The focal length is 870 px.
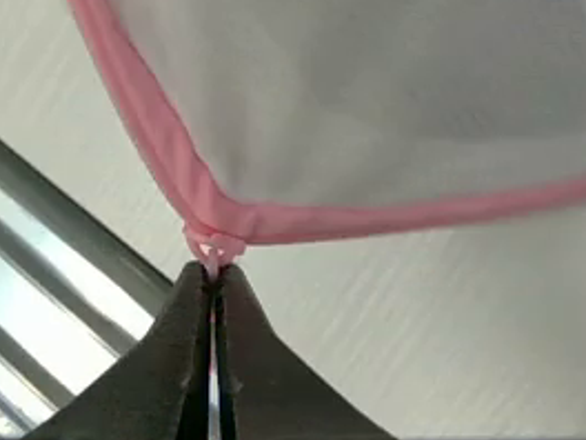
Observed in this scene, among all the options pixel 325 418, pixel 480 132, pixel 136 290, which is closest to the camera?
pixel 325 418

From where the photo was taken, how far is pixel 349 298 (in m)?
0.236

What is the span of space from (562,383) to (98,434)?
0.544ft

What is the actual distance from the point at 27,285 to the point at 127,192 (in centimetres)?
4.8

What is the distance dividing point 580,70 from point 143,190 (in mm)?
122

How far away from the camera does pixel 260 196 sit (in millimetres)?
239

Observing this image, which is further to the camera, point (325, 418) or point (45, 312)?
point (45, 312)

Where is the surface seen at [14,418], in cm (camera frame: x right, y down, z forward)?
(-9.0, 6.4, 27.9)

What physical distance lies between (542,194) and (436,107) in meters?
0.033

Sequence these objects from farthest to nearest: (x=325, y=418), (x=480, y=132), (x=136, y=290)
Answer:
1. (x=136, y=290)
2. (x=480, y=132)
3. (x=325, y=418)

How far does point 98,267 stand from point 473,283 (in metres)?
0.110

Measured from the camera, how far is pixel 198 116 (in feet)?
0.796

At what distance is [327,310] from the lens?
0.239 metres

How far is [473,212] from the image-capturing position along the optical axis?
223mm

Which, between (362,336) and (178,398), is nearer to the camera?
(178,398)

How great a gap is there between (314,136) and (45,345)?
0.110 meters

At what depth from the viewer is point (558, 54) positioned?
210mm

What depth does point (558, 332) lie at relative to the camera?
0.220 metres

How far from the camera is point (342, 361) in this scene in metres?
0.240

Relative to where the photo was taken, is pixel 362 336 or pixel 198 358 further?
pixel 362 336

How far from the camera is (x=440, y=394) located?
233 millimetres

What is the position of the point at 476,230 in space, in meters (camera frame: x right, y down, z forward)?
(0.046, 0.002, 0.223)

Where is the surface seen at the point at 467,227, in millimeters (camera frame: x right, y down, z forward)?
(43, 2, 223)
